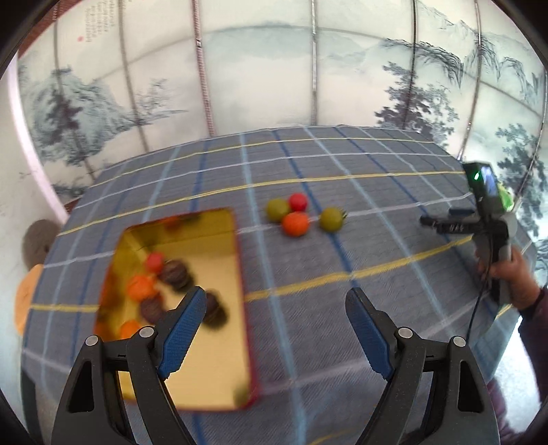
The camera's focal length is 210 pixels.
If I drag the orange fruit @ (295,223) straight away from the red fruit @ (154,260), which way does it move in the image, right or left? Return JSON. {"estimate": "right"}
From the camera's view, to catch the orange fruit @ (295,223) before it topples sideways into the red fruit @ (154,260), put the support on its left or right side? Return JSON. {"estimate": "left"}
